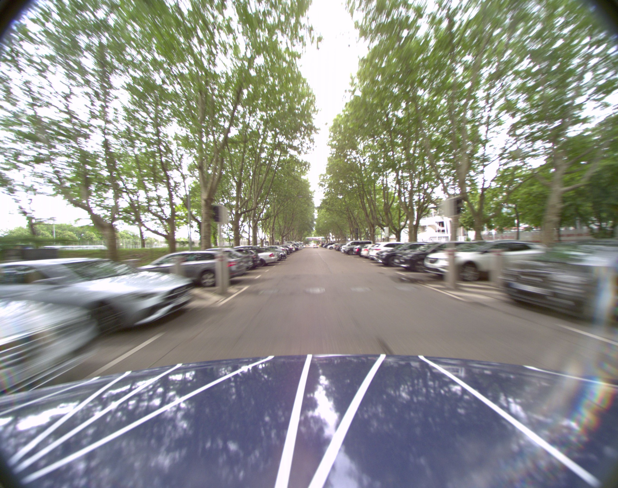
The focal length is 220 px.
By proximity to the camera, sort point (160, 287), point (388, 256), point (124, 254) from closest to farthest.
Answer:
1. point (160, 287)
2. point (388, 256)
3. point (124, 254)

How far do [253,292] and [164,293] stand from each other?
133 inches

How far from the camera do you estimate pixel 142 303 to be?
13.7ft

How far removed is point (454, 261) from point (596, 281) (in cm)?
323

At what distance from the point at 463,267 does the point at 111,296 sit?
10.2 m

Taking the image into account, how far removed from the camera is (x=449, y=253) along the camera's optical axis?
7023mm

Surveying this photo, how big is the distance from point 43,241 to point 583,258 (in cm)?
2309

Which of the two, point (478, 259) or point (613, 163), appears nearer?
point (478, 259)

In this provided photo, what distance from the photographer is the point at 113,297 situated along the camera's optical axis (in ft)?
12.9

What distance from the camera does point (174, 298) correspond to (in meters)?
4.64

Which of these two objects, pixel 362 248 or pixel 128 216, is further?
pixel 128 216

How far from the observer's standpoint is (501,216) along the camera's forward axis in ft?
138

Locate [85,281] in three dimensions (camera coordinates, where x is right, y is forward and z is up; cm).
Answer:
(-566, 548, -89)

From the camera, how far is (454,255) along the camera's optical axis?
6.95 metres

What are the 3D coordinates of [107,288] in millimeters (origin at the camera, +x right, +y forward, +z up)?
(-3941, 4223, -819)

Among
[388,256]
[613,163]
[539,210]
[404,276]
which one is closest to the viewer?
[404,276]

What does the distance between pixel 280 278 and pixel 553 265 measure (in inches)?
348

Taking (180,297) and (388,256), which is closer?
(180,297)

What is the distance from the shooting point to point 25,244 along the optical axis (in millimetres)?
12097

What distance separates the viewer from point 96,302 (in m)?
3.87

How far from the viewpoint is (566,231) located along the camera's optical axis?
34.7 metres

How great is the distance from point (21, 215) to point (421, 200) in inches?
2171

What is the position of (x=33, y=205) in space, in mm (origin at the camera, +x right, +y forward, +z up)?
(-27042, 21213, 3942)
